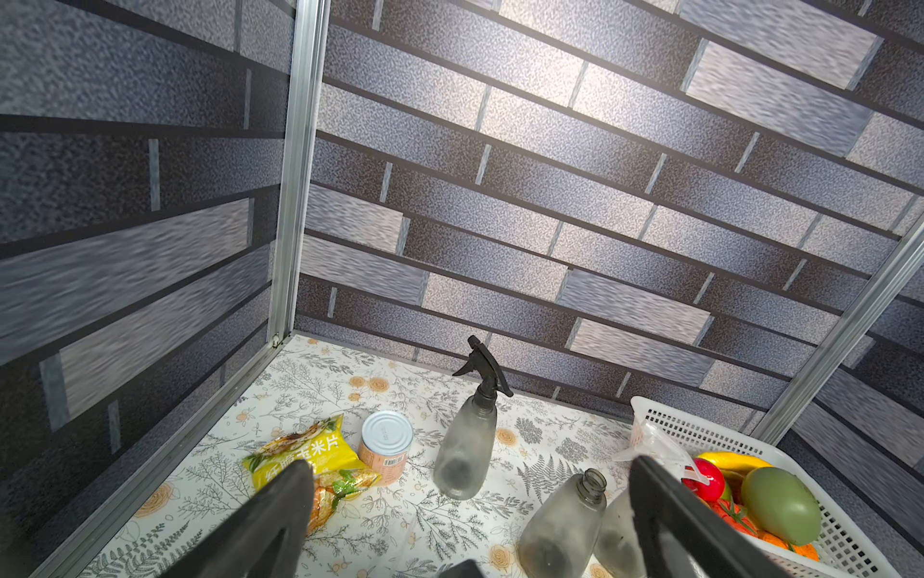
**Question:** Does the can measure wider than 5.9in across? (yes/no)
**Answer:** no

**Question:** What's the distance from my viewpoint to the black spray nozzle (inches)?
**Answer:** 17.5in

**Question:** How far away from the viewer does the can sit (inches)?
**Answer:** 18.7in

